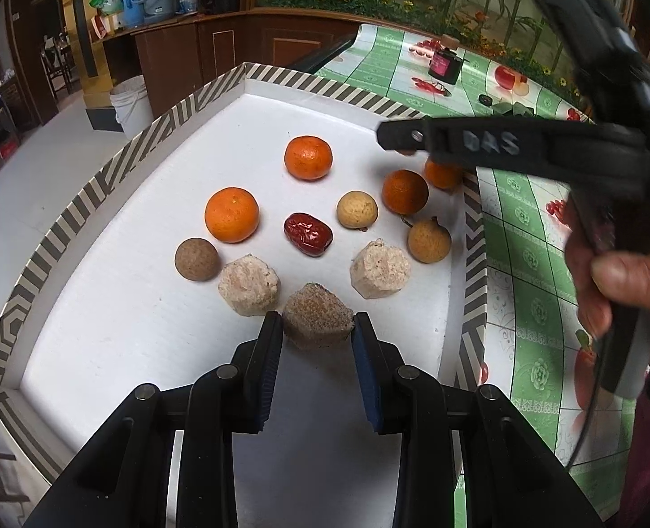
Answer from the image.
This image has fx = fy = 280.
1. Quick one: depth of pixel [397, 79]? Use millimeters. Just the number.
348
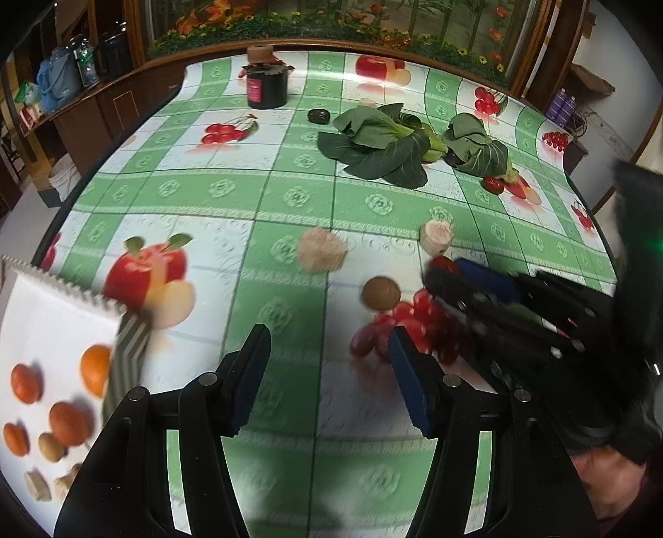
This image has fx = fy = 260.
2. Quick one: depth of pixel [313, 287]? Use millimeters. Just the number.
162
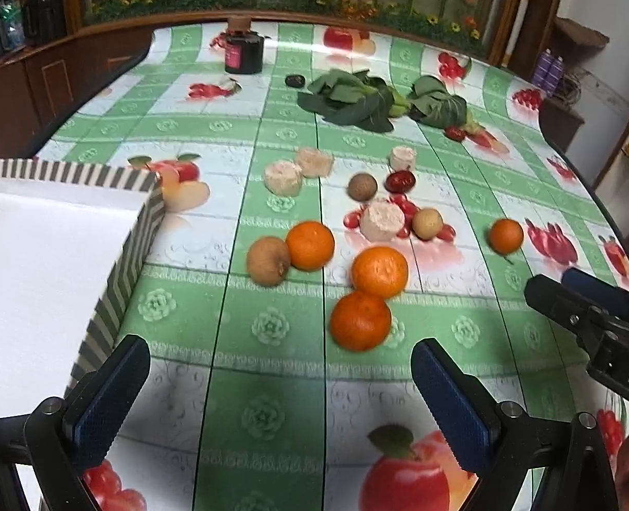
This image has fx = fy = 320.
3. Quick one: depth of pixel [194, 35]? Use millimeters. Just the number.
431
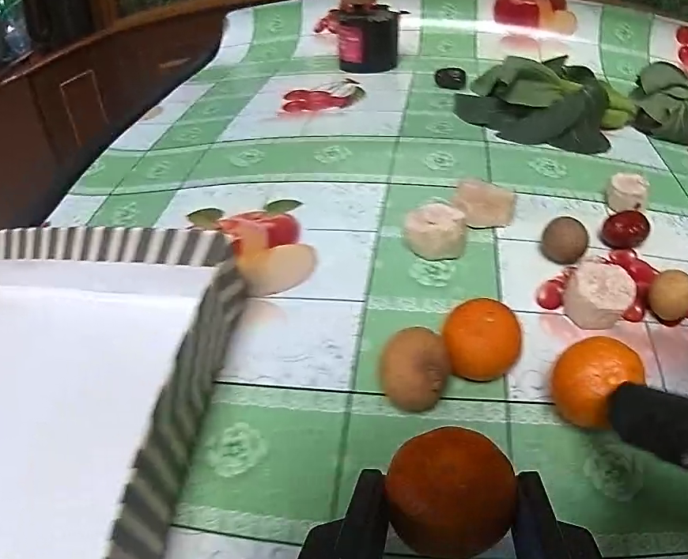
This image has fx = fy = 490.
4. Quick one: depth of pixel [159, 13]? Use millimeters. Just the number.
1076
